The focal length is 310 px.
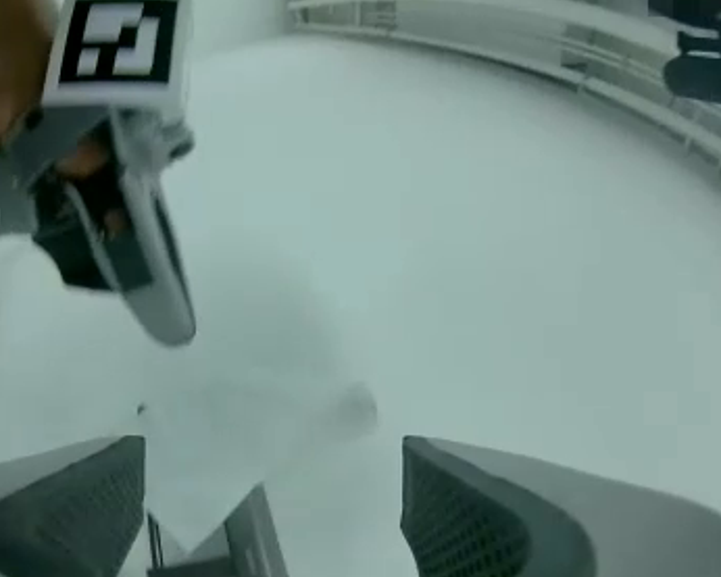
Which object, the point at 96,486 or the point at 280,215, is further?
the point at 280,215

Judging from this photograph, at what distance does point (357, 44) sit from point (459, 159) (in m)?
1.86

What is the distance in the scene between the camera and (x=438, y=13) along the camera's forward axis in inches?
62.97

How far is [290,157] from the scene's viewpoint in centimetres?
74.1

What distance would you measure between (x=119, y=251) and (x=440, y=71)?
1.65m

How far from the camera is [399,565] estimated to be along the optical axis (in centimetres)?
23.6

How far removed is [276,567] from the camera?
6.62 inches

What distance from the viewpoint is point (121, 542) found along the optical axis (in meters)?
0.06

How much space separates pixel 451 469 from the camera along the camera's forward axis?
0.07 meters

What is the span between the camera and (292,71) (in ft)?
4.70

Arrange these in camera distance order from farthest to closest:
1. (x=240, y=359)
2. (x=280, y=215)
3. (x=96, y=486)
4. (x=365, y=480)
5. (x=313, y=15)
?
(x=313, y=15), (x=280, y=215), (x=240, y=359), (x=365, y=480), (x=96, y=486)

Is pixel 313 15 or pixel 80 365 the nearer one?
pixel 80 365

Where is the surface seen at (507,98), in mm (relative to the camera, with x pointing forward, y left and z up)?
(1086, -577, 690)

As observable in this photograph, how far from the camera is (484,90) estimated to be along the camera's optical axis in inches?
45.24

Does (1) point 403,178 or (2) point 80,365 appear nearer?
(2) point 80,365

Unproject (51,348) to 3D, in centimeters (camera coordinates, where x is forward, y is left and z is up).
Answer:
(34.6, 48.4, -10.1)

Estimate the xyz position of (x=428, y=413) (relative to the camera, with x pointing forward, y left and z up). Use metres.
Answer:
(0.337, -0.077, -0.133)

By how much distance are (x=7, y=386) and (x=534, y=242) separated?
90.4cm

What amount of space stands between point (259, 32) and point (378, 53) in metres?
2.17

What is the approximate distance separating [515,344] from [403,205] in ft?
1.05

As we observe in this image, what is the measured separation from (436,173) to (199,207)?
515mm

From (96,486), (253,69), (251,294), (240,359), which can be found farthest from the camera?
(253,69)

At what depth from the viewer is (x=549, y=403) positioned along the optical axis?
13.69 inches
